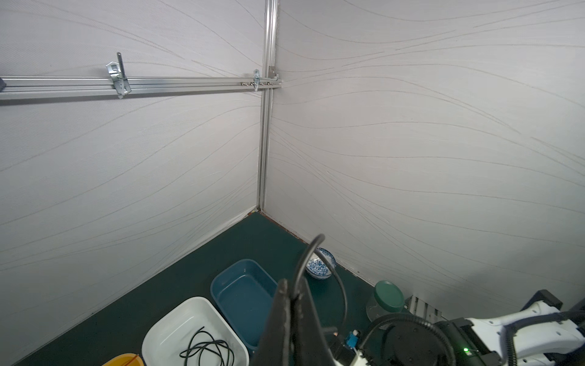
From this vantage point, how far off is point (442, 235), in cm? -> 60.2
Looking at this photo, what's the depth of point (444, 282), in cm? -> 63.8
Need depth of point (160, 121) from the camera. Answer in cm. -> 55.6
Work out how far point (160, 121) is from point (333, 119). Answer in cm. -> 52.6
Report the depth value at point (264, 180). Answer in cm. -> 100.4
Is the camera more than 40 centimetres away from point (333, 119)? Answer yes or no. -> yes
